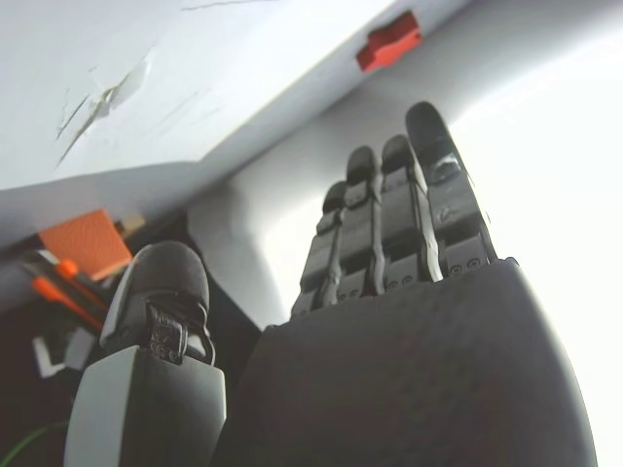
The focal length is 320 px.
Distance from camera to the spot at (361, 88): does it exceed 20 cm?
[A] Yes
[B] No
A
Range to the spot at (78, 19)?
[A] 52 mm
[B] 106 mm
B
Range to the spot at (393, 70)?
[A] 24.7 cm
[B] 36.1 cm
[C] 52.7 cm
B
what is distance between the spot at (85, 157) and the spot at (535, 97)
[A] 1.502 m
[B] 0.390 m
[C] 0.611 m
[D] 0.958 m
B
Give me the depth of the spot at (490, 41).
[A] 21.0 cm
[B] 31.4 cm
B
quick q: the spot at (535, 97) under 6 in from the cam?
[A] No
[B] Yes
A
